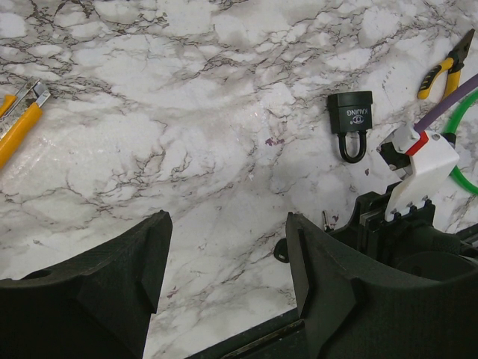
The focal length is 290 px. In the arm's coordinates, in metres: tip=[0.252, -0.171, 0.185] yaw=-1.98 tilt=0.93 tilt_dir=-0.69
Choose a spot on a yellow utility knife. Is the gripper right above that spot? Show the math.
Yellow utility knife: pixel (20, 111)
Going straight down, the gripper lands at: (177, 201)
Error right in the image ≈ -0.135 m
Error up in the image ≈ 0.081 m
Image right, in the arm's axes = (cos(yaw), sin(yaw)) = (cos(-1.98), sin(-1.98)) = (-0.398, -0.917)
Image up, in the arm's axes = (-sin(yaw), cos(yaw)) = (0.917, -0.398)
Move = error right × image right + error up × image up = -0.135 × (-0.398, -0.917) + 0.081 × (0.917, -0.398) = (0.128, 0.092) m
Target = tip + move = (0.252, -0.171) + (0.128, 0.092) = (0.380, -0.079) m
Length of the move = √(0.128² + 0.092²) = 0.158 m
Lined up (within 0.02 m)? 0.158 ≥ 0.02, so no
